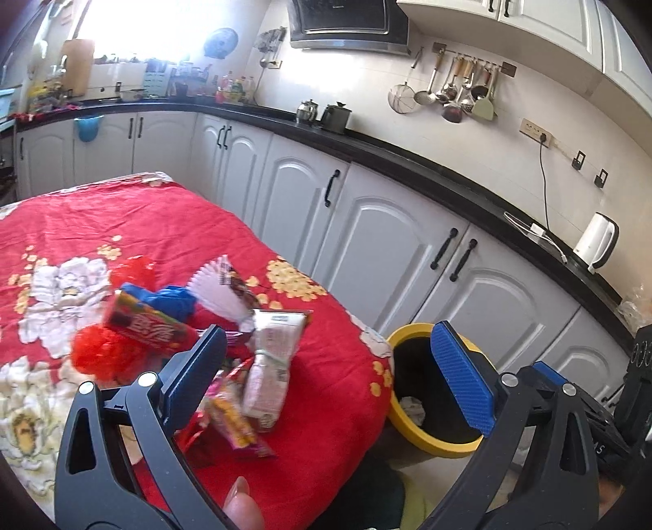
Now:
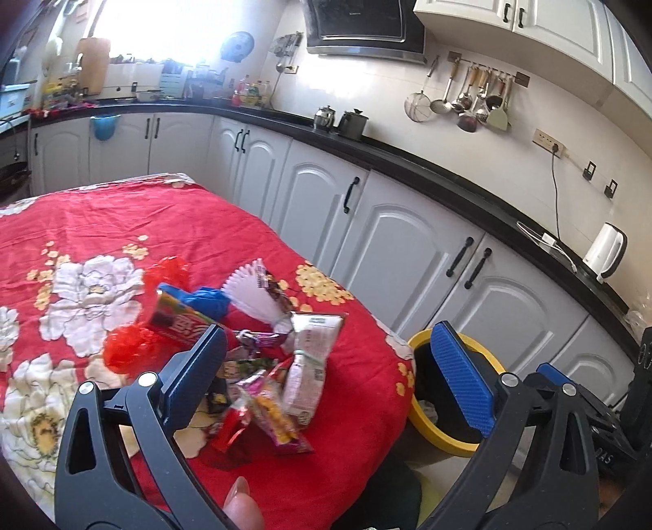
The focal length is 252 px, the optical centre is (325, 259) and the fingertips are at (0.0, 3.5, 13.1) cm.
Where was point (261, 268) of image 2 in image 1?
[225, 265]
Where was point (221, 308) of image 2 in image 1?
[185, 307]
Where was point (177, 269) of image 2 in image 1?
[142, 268]
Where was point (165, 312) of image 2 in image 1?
[123, 312]
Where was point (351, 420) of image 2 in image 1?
[320, 422]
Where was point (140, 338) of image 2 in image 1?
[103, 338]
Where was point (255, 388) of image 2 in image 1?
[212, 389]
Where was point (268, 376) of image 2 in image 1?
[227, 376]
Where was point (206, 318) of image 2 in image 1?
[167, 318]
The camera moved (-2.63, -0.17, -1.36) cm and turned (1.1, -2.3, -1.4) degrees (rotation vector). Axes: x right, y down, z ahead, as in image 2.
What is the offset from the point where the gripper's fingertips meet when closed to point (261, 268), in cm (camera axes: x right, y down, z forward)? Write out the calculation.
Same point in image 1: (225, 265)
Lens distortion: too large to triangulate
Depth by eye: about 27.1 cm
Right of the camera: about -7.1 cm
Down from the camera: about 1.0 cm
Offset = (right, down, depth) - fingertips = (-7.1, 1.0, 27.1) - (0.0, 3.5, 13.1) = (-7.1, -2.5, 14.0) cm
If I closed now, would that point be between the fingertips? no
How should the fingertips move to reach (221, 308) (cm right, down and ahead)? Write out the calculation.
Same point in image 1: (185, 307)
Lens distortion: too large to triangulate
Depth by eye: about 24.7 cm
Right of the camera: about -11.1 cm
Down from the camera: about 5.2 cm
Offset = (right, down, depth) - fingertips = (-11.1, 5.2, 24.7) - (0.0, 3.5, 13.1) = (-11.1, 1.7, 11.6) cm
If I closed now, would that point be between the fingertips? no
